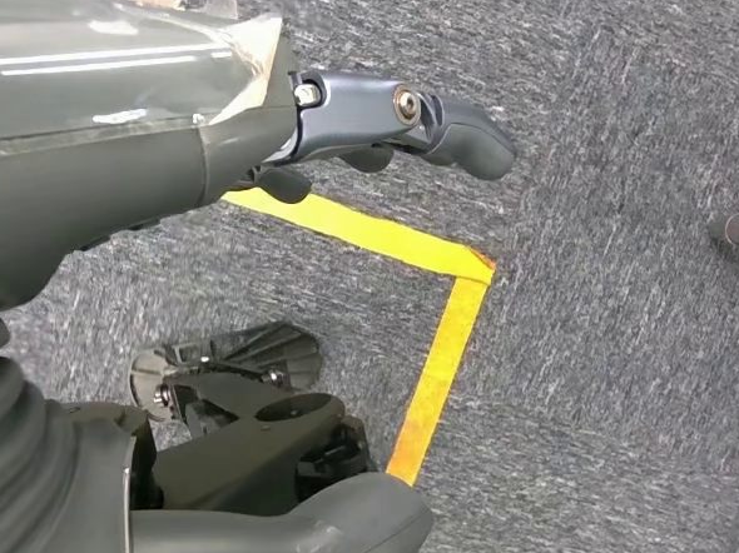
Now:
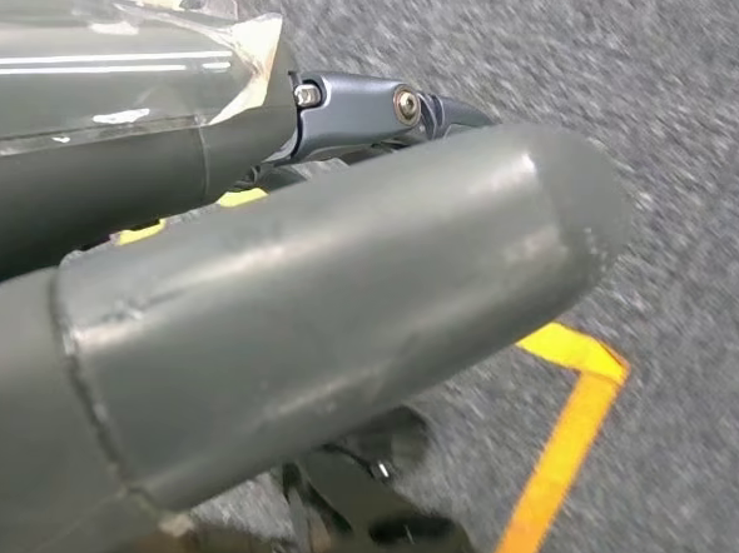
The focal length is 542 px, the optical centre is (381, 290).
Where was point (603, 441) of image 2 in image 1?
[478, 337]
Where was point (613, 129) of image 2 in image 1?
[464, 45]
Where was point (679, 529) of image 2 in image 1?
[547, 405]
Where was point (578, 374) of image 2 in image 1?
[452, 280]
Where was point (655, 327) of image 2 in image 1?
[516, 229]
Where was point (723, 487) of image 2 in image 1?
[580, 363]
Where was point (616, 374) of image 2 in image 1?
[486, 276]
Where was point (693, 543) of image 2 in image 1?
[559, 415]
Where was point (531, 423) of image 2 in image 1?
[415, 329]
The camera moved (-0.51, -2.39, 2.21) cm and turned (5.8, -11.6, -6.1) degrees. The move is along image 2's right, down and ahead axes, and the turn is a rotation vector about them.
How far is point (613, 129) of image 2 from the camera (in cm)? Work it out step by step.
Same point in image 1: (464, 45)
Lens distortion: small
With the camera's turn undone = (464, 45) rotated by (-5.8, 11.6, 6.1) degrees = (599, 113)
Parallax in y = 113 - 129 = -16 px
Pixels from centre = 113 - 290 = -177 px
Depth = (focal length · move down - pixels from centre · move ahead) / parallax = (542 · (-2.39) - (-177) · 2.21) / (-16) = (-1295.38 - (-391.17)) / (-16) = -904.21 / (-16) = 56.5 cm
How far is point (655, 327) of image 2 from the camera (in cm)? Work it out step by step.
Same point in image 1: (516, 229)
Lens distortion: small
With the camera's turn undone = (516, 229) rotated by (-5.8, 11.6, 6.1) degrees = (643, 304)
Parallax in y = 304 - 327 = -23 px
Pixels from centre = 304 - 290 = 14 px
Depth = (focal length · move down - pixels from centre · move ahead) / parallax = (542 · (-2.39) - 14 · 2.21) / (-23) = (-1295.38 - 30.94) / (-23) = -1326.32 / (-23) = 57.7 cm
